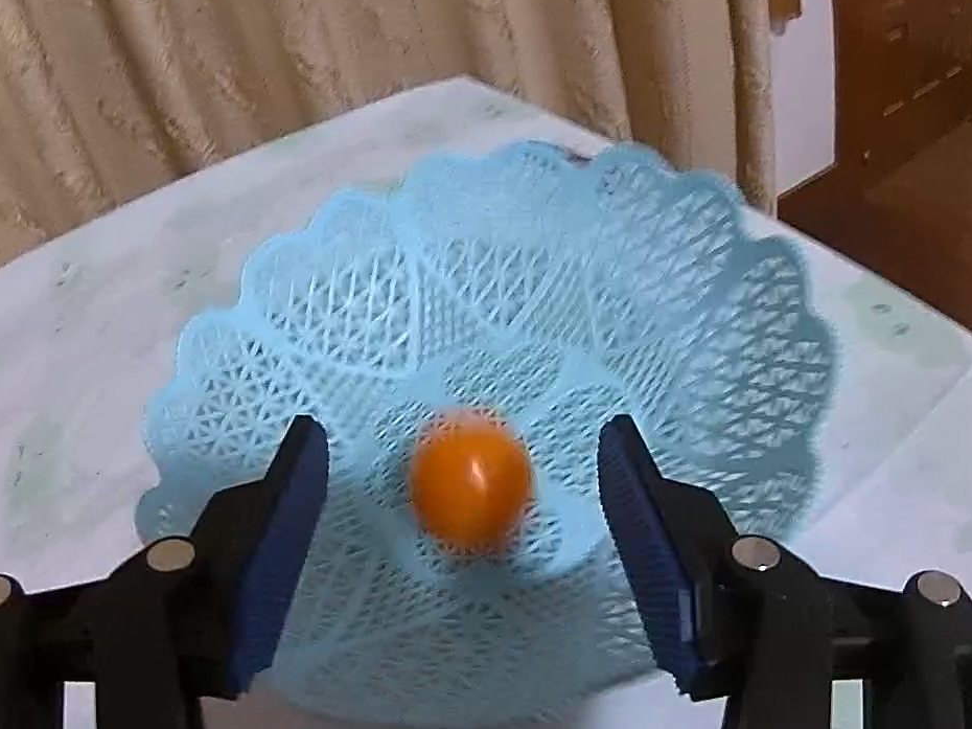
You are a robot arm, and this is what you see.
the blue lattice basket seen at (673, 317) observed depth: 23.1 cm
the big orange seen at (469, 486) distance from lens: 17.2 cm
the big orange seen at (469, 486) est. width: 3.7 cm
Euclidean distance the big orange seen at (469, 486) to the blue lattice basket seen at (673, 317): 10.6 cm
